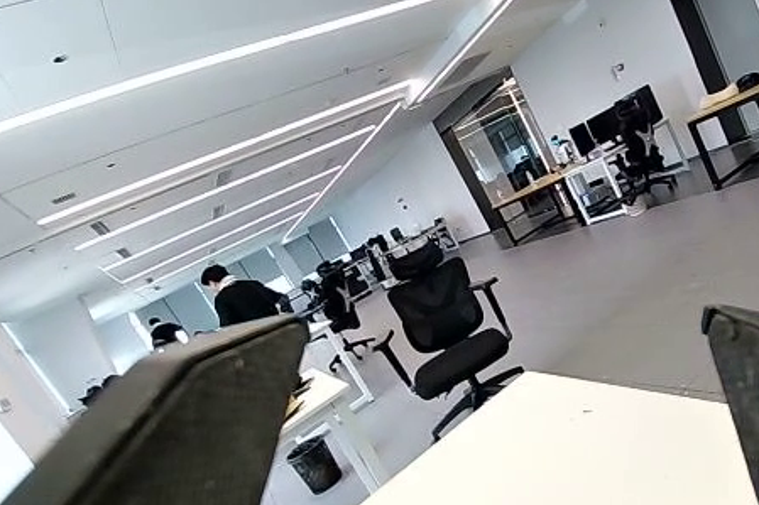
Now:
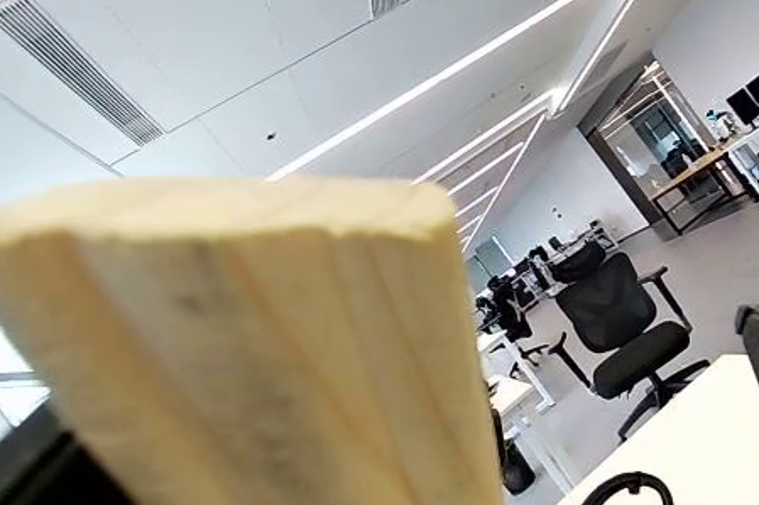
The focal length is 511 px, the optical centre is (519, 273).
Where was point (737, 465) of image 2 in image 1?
[521, 471]
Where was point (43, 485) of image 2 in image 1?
on the gripper
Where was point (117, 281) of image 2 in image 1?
out of view
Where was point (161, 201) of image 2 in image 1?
out of view
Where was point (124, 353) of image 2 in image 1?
out of view
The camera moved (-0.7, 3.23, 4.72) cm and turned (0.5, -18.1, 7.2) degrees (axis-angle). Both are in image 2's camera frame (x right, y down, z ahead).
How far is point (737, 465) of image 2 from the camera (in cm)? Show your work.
Same point in image 1: (521, 471)
Lens distortion: small
Without the rotation = (521, 471) rotated by (-0.5, 18.1, -7.2) degrees = (716, 476)
Disparity in x = 716 − 737 = -21 px
Pixels from centre = 716 − 519 = 197 px
Depth = (focal length × move right − pixels from centre × move ahead) / disparity = (511 × (-0.7) − 197 × 4.72) / (-21) = (-357.7 − 929.84) / (-21) = -1287.54 / (-21) = 61.3 cm
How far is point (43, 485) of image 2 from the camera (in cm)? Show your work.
Same point in image 1: it moves with the camera, so can't triangulate
Depth ≈ 5.7 cm
